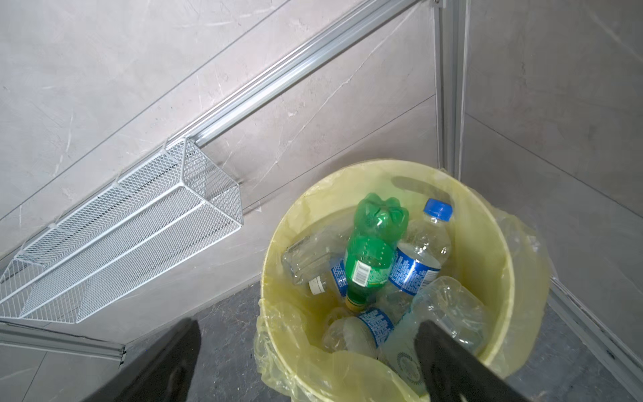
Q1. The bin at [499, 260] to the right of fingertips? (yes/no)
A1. yes

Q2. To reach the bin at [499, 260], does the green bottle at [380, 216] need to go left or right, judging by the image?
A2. right

